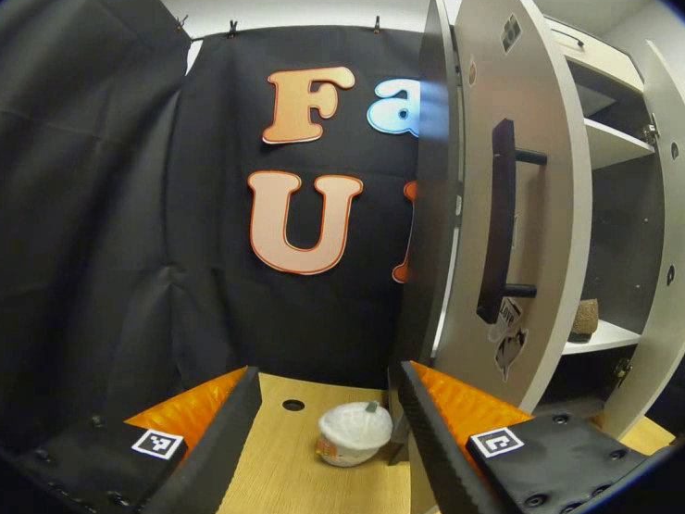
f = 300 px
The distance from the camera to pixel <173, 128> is 71.3 centimeters.
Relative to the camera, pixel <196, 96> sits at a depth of 73.5 centimeters.
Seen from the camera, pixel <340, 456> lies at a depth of 43.2 centimeters.
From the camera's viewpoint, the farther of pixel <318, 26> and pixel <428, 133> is pixel <318, 26>.
